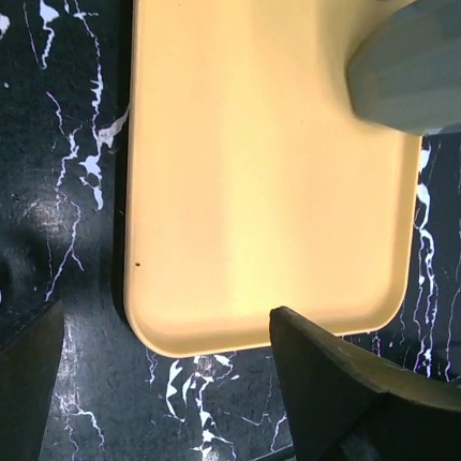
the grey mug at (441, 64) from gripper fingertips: 19.0 centimetres
